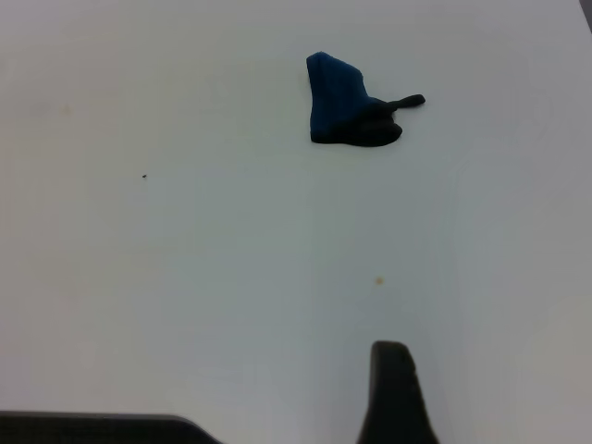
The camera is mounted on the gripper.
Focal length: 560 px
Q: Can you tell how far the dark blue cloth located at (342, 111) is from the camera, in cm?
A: Depth: 60.8 cm.
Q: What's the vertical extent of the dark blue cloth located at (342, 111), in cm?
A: Its top is 2.3 cm up.
